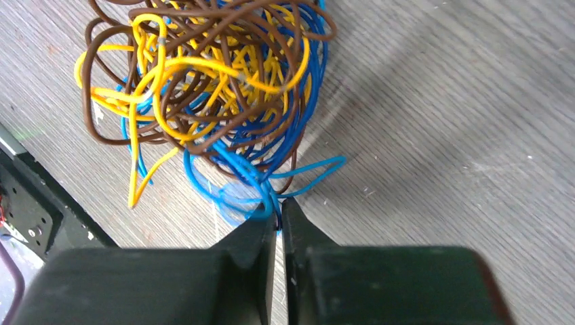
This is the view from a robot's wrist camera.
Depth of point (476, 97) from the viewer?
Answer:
11.0 cm
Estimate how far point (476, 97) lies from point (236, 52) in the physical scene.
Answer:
9.1 cm
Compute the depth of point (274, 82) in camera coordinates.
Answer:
11.0 cm
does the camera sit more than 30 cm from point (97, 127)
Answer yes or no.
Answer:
no
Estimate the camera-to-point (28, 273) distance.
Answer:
33.4 cm
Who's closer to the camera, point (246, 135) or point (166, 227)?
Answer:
point (246, 135)
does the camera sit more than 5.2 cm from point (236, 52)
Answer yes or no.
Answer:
yes
